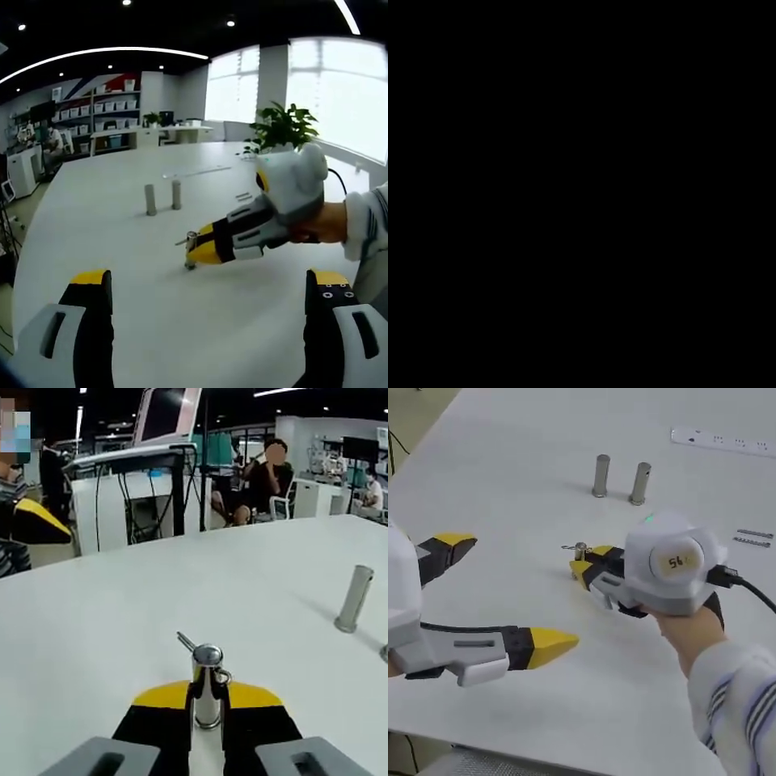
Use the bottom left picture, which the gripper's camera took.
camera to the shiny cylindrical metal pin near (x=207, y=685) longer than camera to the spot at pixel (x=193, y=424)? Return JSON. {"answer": false}
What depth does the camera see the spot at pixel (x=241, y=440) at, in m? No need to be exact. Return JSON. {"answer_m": 5.30}
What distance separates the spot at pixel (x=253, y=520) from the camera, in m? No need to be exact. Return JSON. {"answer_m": 2.22}
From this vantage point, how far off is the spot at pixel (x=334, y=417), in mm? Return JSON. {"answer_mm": 3835}
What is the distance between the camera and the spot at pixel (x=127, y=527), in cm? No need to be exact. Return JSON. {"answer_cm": 180}
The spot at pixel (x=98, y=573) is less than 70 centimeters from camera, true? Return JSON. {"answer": true}
